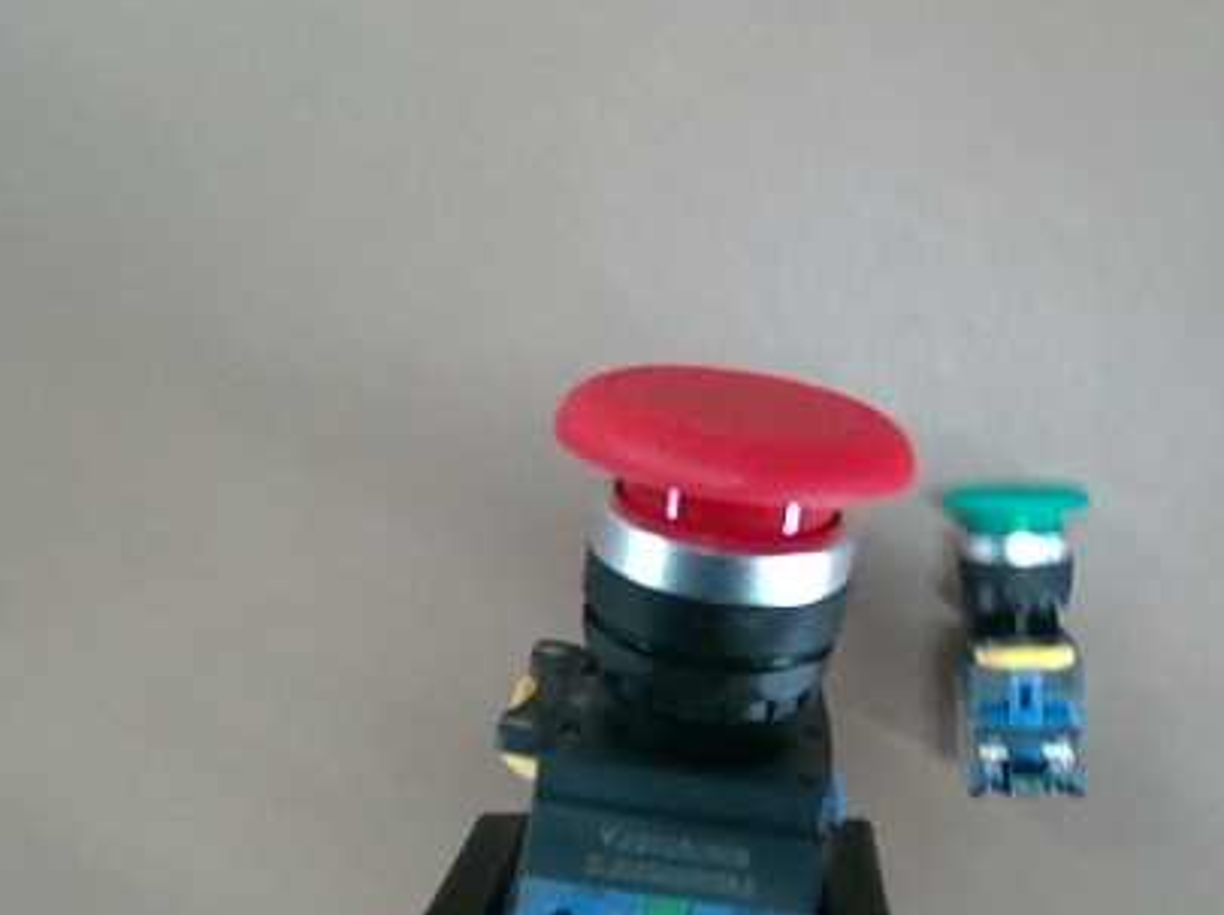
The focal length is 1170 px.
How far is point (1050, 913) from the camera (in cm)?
32.7
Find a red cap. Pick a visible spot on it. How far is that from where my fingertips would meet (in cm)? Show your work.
Where the fingertips would meet: pixel (679, 889), depth ~ 16.4 cm
Red cap: pixel (738, 460), depth ~ 11.9 cm
Forward = object depth - fingertip depth = 11.9 - 16.4 = -4.5 cm
Right of the fingertips ~ 0.9 cm
Down from the fingertips ~ -6.0 cm
Distance = sqrt(forward**2 + right**2 + down**2) = sqrt((-4.5)**2 + 0.9**2 + (-6.0)**2) = 7.6 cm
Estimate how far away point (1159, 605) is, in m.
0.321
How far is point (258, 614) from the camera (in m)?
0.344
